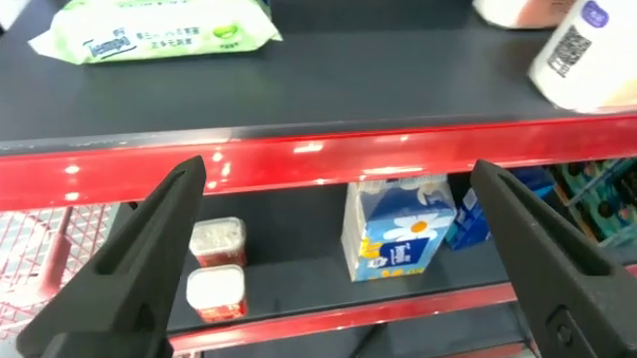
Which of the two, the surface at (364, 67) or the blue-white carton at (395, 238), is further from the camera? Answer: blue-white carton at (395, 238)
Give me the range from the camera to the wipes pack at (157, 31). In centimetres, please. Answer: 29.0
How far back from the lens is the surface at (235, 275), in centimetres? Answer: 55.0
